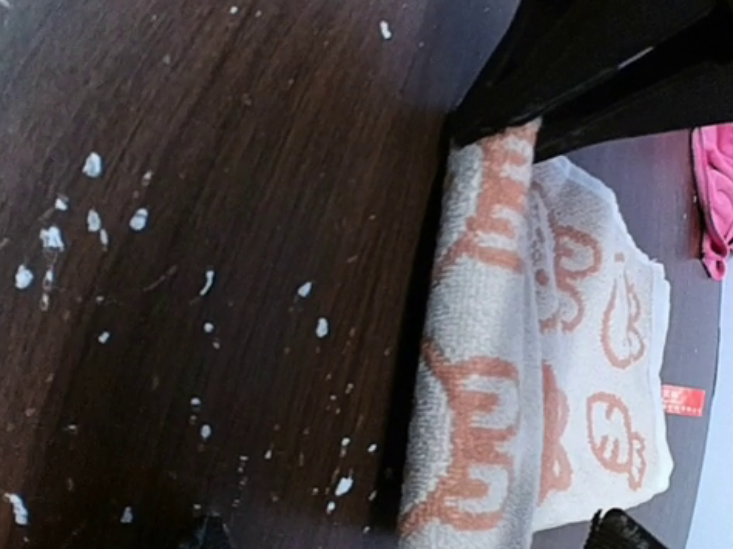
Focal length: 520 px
I need to know: is pixel <366, 42> nearer the camera than pixel <153, 517> is? (yes/no)

No

For this image, determine the depth of pixel <554, 145>. Report lengths in m. A rough figure will do. Just the number.

0.12

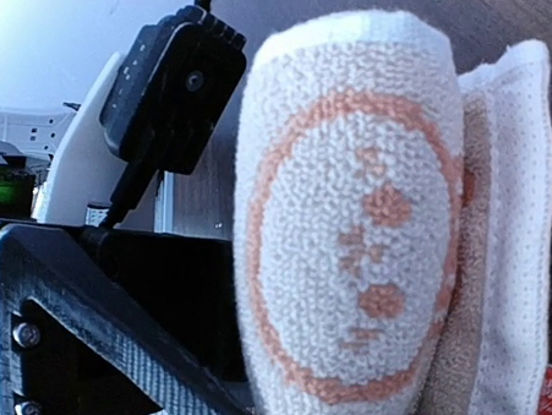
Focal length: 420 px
I need to know: is pixel <33, 12> nearer the camera than pixel <349, 33> is? (yes/no)

No

For this image, determine the depth of pixel <102, 189>. Report lengths in m. A rough figure will do. Just the number.

0.15

